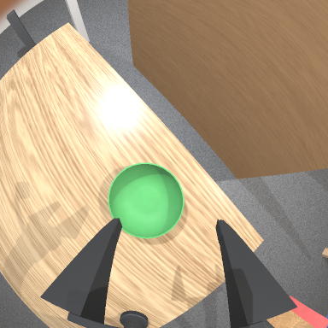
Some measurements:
[INFO] line length the spot at [289, 274] to the bowl at [146, 200]: 177.7 cm.
[INFO] range the spot at [200, 0] to the spot at [206, 279]: 89.0 cm.
[INFO] the bowl at [146, 200] camera range: 38.6 cm.
[INFO] measured depth of the spot at [289, 274]: 99.4 cm.
[INFO] farther one between the spot at [247, 3] and the spot at [41, 114]: The spot at [41, 114].
